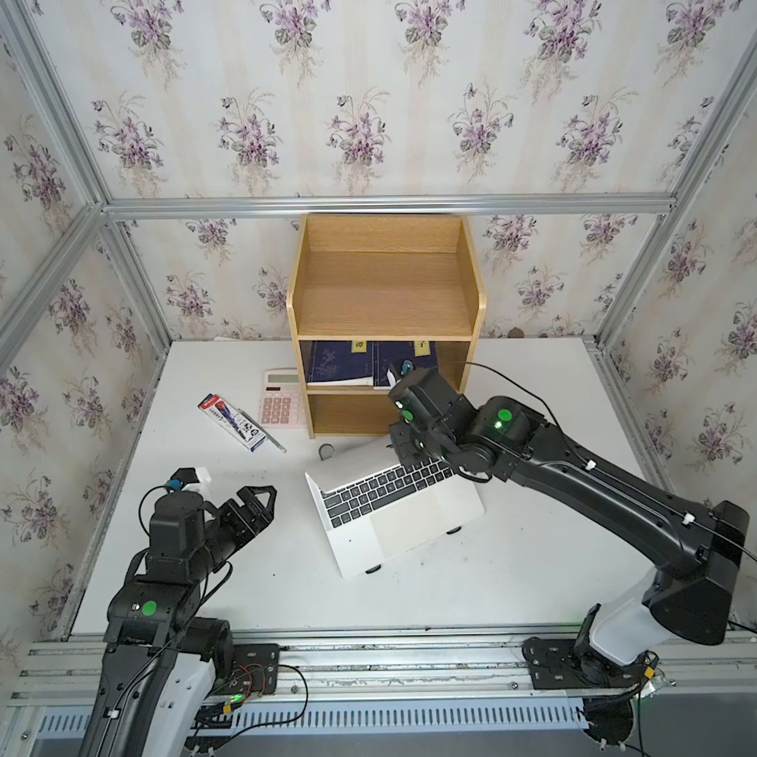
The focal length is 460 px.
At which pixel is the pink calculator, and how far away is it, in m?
(282, 405), 1.067 m
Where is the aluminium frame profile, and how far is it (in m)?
(103, 211), 0.941 m
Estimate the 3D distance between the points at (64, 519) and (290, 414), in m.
0.473
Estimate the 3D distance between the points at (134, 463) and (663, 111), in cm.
126.9
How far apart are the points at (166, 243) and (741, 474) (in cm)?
127.8
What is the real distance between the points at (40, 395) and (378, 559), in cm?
66.5
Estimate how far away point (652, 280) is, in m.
1.086
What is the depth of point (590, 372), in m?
1.186
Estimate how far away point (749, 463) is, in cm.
83.5
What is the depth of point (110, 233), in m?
0.974
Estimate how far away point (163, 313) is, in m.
1.194
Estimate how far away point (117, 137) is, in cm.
87.4
